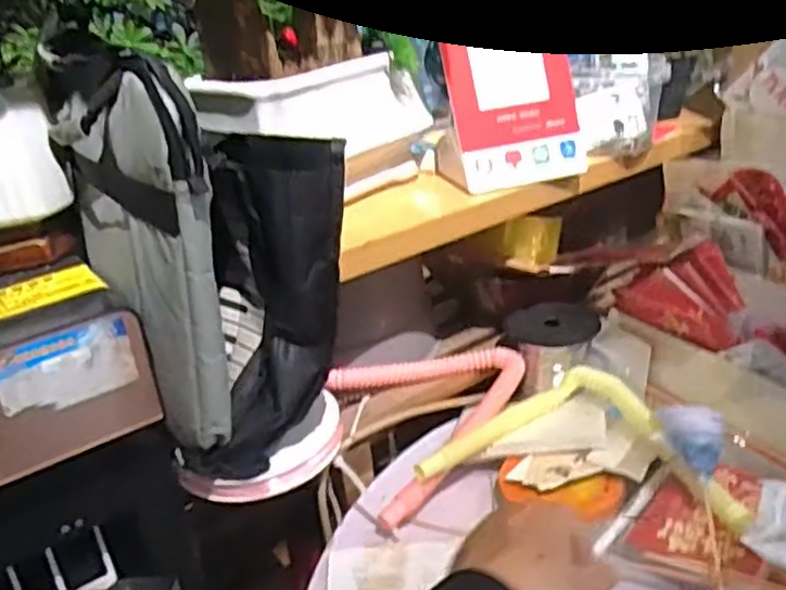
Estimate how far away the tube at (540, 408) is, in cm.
63.0
